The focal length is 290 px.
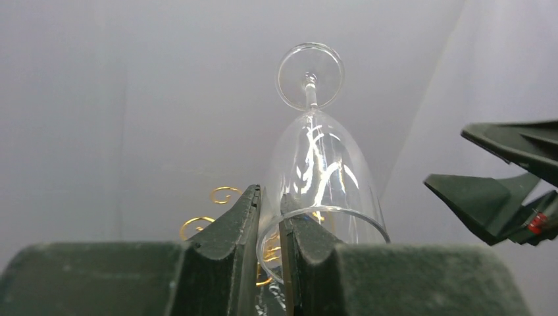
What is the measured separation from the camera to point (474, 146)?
69.5 cm

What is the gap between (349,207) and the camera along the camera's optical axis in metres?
0.11

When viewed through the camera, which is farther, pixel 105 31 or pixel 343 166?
pixel 105 31

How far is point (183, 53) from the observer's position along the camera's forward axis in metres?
0.56

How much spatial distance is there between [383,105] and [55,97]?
2.554 feet

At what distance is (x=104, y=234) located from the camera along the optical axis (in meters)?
0.67

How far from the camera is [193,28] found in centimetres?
55.0

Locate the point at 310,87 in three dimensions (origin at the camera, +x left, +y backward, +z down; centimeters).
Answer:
(-3.7, -28.6, -7.3)

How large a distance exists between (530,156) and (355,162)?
0.15 metres

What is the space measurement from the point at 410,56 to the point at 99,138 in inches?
31.31

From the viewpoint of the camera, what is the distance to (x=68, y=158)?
22.27 inches

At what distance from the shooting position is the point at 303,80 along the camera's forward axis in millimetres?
287

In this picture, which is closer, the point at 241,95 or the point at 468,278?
the point at 468,278

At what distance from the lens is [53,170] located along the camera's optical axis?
565mm

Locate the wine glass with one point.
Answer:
(322,168)

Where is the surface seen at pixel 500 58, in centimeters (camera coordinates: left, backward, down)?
(-51.7, -64.1, -23.4)

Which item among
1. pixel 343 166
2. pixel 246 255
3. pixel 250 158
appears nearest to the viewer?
pixel 246 255

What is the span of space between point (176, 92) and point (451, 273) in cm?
62.1
